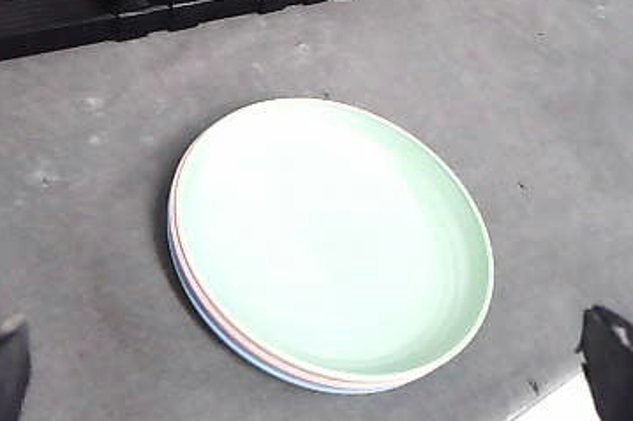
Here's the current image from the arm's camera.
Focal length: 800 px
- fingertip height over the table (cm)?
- 31.6 cm
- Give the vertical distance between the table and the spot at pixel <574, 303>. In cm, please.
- 0.0 cm
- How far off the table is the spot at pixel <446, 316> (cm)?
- 1.5 cm
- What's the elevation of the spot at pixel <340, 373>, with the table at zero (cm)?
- 2.2 cm
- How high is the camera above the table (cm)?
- 42.5 cm
